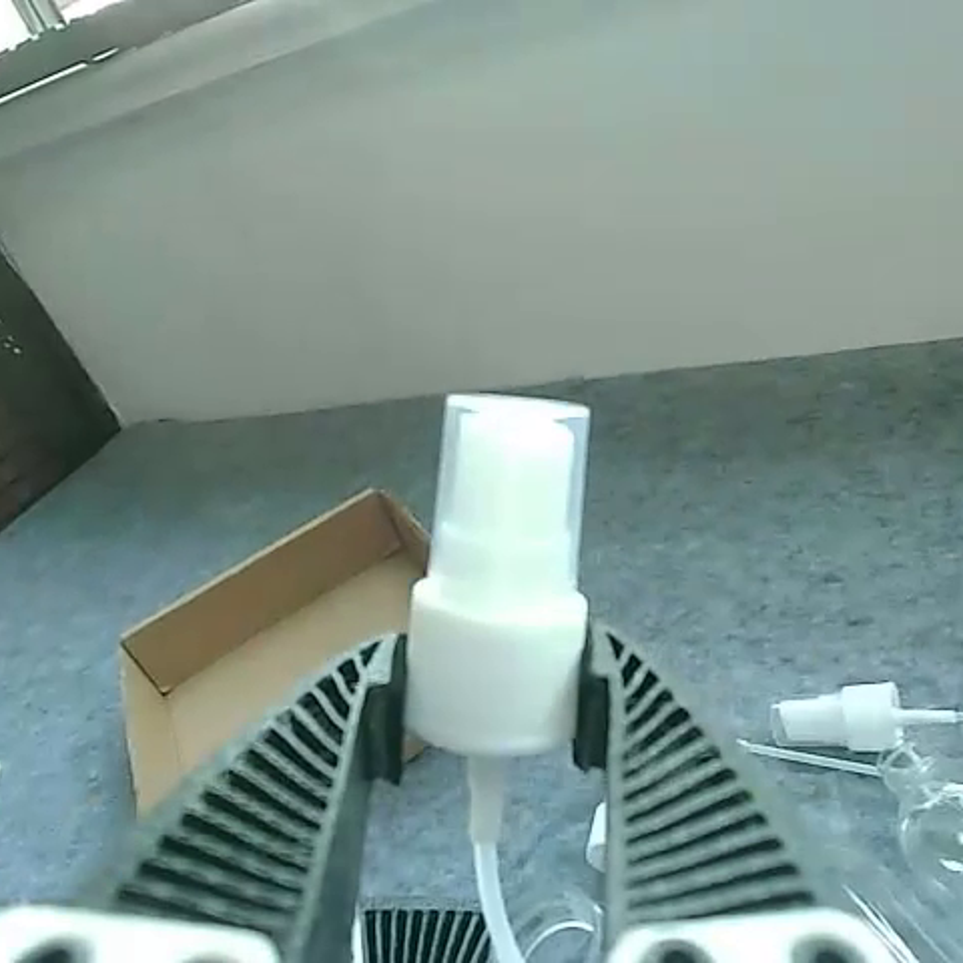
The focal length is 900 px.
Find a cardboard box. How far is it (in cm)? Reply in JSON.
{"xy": [235, 647], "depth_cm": 48.1}
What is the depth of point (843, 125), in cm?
43.8
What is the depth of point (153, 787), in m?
0.371
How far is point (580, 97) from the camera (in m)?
0.478
